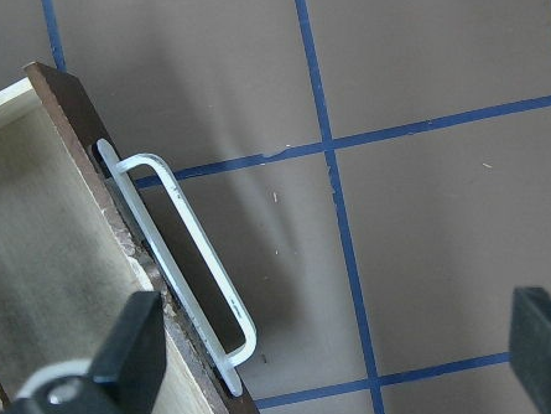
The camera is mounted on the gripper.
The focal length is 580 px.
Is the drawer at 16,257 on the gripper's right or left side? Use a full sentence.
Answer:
Horizontally, the drawer at 16,257 is offset from the gripper to the left.
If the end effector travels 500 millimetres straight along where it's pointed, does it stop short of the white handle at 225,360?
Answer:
no
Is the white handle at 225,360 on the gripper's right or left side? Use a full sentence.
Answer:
Aligning the TCP with the white handle at 225,360 requires a shift to the left.
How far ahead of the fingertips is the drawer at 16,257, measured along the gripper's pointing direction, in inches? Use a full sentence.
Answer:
Projected onto the approach axis, the distance from the fingertips to the drawer at 16,257 comes to 11.4 inches.
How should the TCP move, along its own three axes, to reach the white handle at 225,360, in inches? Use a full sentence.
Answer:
The TCP reaches the white handle at 225,360 after a tool-frame translation of 2.6 inches to the left, 5.9 inches down and 8.7 inches forward.
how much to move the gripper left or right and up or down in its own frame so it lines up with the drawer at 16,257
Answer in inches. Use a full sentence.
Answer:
In gripper coordinates, pointing the fingers straight at the drawer at 16,257 calls for a shift of 9.6 inches to the left and 4.0 inches down.
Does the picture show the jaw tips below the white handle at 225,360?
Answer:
No.
